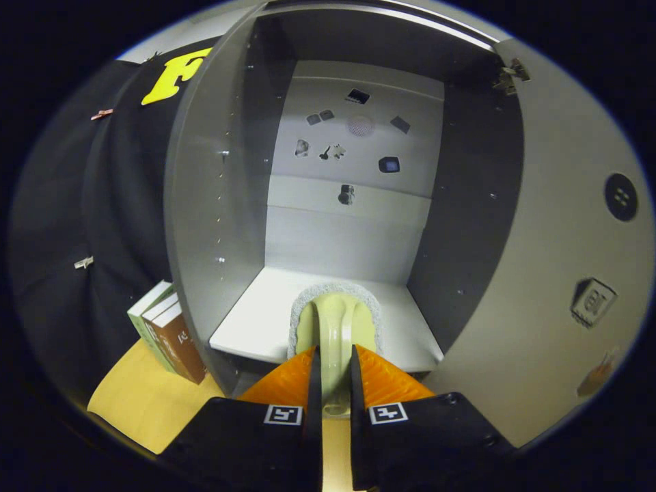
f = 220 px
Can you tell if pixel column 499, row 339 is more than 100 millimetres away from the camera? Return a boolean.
true
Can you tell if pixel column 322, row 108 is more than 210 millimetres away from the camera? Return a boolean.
true
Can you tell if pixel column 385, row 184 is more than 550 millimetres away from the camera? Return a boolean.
false
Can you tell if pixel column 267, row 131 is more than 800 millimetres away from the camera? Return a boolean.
false
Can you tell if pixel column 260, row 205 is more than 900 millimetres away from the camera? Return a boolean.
false
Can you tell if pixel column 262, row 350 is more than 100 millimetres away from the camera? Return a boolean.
true
